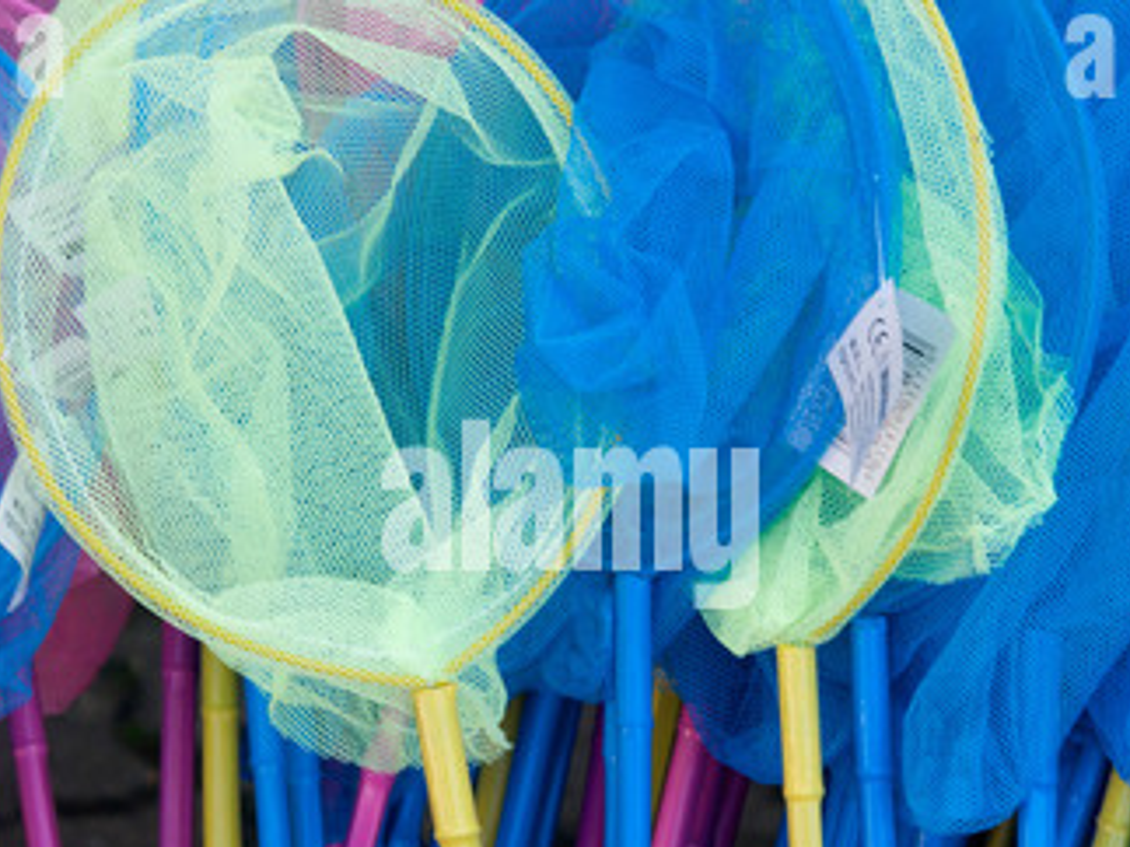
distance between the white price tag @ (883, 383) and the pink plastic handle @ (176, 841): 13 in.
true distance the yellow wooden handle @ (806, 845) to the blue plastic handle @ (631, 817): 2 in.
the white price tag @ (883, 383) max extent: 2 in.
